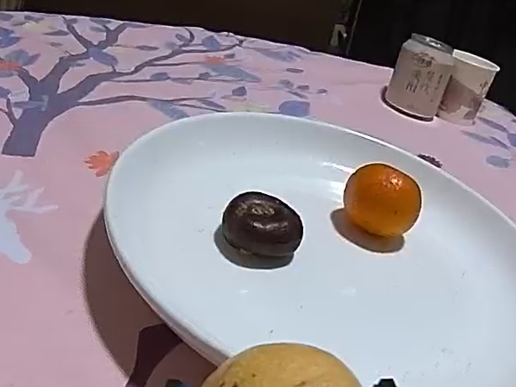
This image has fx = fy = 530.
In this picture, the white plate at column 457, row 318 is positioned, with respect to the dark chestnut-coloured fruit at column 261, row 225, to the right.
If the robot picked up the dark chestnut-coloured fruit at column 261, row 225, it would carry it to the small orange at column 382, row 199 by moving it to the right in the frame.
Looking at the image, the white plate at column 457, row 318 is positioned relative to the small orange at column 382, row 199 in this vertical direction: down.
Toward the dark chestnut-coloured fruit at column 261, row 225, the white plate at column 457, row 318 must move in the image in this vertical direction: up.
